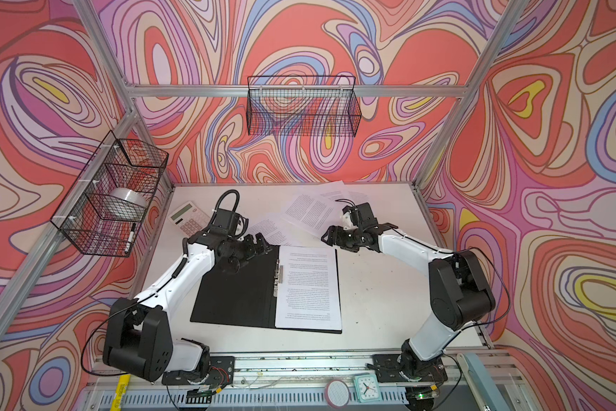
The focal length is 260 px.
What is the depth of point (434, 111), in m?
1.012
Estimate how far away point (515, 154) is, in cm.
75.0
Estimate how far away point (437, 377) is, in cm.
73.5
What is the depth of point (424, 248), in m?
0.562
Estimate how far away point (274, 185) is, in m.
1.261
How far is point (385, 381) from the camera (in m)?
0.732
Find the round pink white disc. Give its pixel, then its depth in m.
(337, 393), 0.680 m
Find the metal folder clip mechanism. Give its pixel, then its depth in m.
(279, 276), 0.921 m
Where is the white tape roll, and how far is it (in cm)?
(135, 196), 75.1 cm
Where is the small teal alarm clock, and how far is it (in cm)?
(368, 388), 70.4 cm
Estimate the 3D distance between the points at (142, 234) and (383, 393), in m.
0.992
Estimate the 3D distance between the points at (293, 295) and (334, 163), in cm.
63.0
